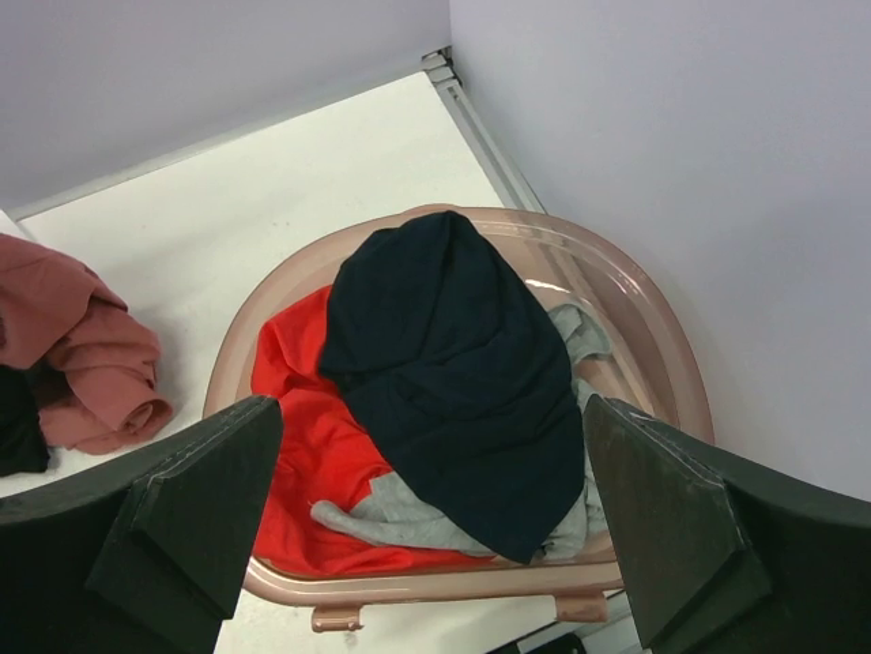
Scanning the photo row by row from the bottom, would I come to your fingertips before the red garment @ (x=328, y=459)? no
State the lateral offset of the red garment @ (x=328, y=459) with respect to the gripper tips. left by 0.094 m
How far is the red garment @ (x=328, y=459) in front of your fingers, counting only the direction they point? approximately 0.144 m
